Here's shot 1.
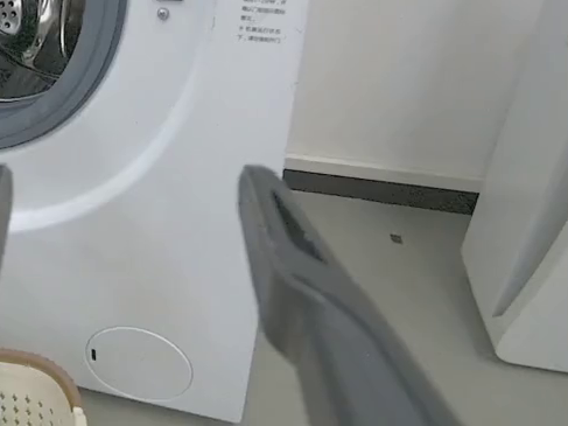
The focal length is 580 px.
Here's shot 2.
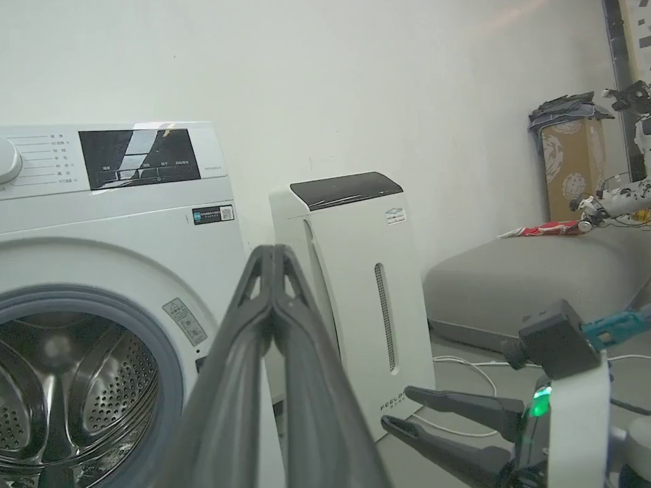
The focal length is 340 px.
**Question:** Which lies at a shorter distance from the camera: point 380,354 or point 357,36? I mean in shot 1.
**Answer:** Point 380,354.

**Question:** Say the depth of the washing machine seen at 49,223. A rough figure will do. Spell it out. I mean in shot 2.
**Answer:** Thirty-six centimetres.

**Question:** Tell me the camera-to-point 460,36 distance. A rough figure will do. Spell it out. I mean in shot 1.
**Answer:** Eighty-nine centimetres.

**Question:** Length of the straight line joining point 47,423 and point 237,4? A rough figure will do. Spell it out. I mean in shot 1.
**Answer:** Forty-one centimetres.

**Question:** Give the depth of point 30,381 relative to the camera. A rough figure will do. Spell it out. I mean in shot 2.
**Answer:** Thirty-eight centimetres.

